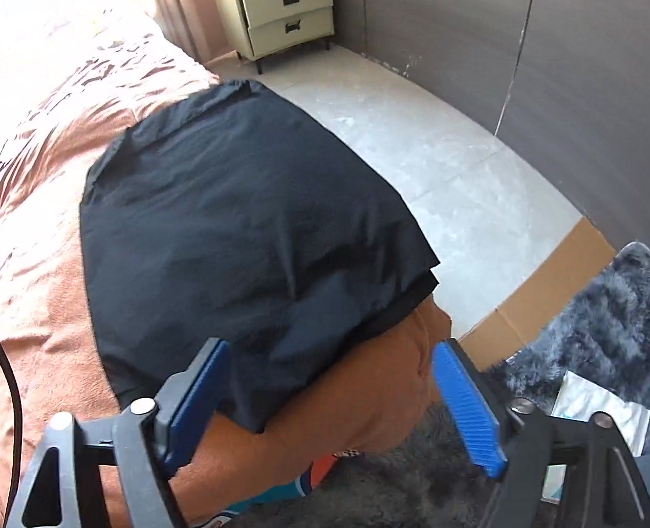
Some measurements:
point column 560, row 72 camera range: 62.3 centimeters.
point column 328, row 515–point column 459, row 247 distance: 69.6 centimeters.
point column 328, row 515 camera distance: 47.8 centimeters.
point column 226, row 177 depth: 26.7 centimeters.
